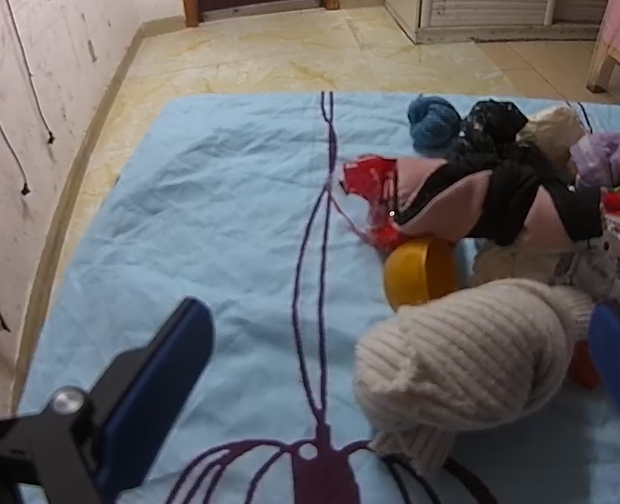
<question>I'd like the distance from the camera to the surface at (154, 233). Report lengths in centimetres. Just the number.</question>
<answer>26</answer>
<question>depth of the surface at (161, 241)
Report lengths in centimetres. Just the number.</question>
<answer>26</answer>
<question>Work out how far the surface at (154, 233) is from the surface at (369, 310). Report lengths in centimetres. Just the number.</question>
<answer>14</answer>
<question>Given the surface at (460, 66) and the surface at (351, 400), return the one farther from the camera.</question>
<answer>surface at (460, 66)</answer>
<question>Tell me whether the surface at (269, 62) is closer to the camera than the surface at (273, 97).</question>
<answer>no</answer>
